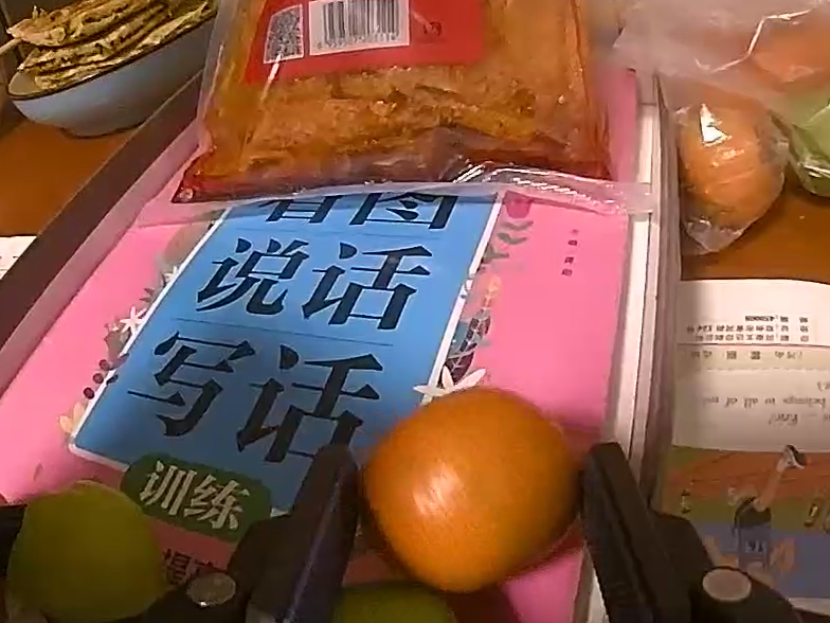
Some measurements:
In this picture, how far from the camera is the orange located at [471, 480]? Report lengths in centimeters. 11.0 cm, roughly.
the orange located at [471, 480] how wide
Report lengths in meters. My estimate is 0.038 m.
